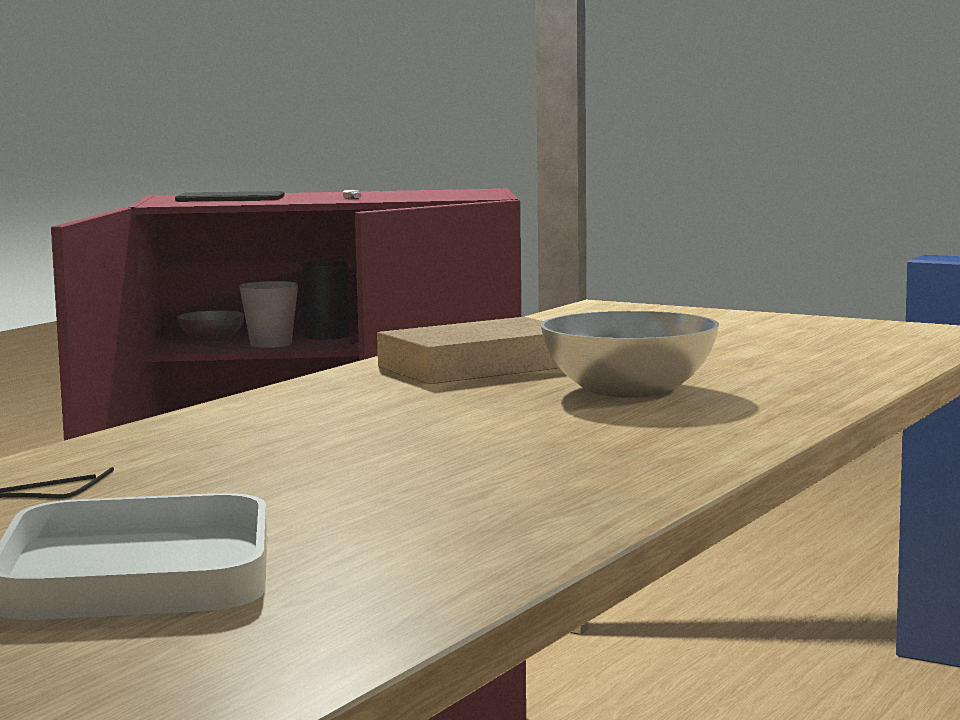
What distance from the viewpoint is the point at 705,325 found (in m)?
1.435

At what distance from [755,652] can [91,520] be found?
2.165 meters

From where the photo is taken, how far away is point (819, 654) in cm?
298.5

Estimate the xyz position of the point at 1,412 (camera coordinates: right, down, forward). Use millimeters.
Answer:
(-1482, 163, 5192)

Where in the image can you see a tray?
(130,548)

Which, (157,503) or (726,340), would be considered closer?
(157,503)

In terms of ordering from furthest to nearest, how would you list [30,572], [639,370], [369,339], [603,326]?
[369,339] > [603,326] > [639,370] > [30,572]

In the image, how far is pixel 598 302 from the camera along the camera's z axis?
1.932 m

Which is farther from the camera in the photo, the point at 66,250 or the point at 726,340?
the point at 66,250

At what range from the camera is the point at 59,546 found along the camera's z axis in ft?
3.201

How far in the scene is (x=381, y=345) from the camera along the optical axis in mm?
1535

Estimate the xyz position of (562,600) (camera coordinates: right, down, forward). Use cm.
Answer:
(4.4, 12.9, 89.8)

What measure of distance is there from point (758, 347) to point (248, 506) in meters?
0.742

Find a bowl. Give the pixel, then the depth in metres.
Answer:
(629, 356), 1.346 metres

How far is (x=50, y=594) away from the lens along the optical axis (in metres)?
0.855

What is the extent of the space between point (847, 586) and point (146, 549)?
2593 millimetres

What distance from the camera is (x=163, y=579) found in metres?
0.860

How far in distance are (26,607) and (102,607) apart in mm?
38

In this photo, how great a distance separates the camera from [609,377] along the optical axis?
1.363 metres
